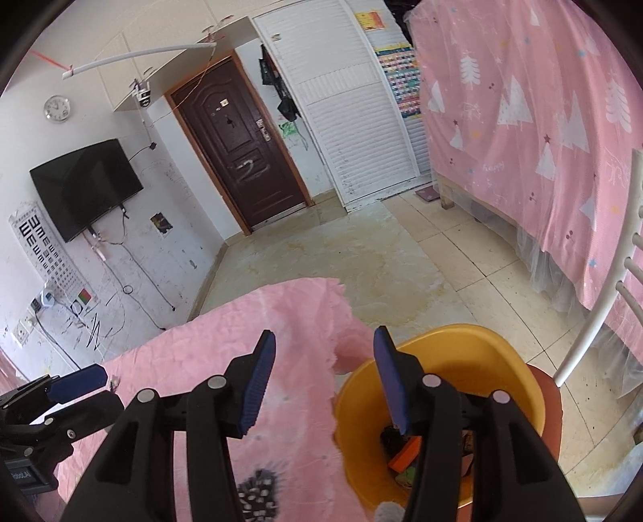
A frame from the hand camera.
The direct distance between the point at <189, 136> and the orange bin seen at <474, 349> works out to 9.5 ft.
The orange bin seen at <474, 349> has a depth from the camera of 0.9 ft.
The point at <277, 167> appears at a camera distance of 8.1 ft.
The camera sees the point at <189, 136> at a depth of 6.8 ft.
